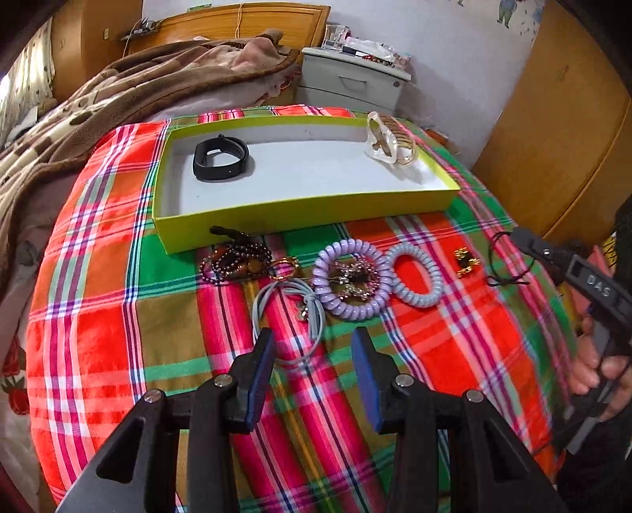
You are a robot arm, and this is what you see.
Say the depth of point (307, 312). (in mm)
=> 135
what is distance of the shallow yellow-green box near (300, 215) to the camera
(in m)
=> 0.166
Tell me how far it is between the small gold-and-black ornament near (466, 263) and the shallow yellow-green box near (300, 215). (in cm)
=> 15.4
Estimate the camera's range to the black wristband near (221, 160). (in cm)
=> 21.4
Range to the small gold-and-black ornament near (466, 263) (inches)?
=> 7.5
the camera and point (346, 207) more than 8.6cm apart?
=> Yep.
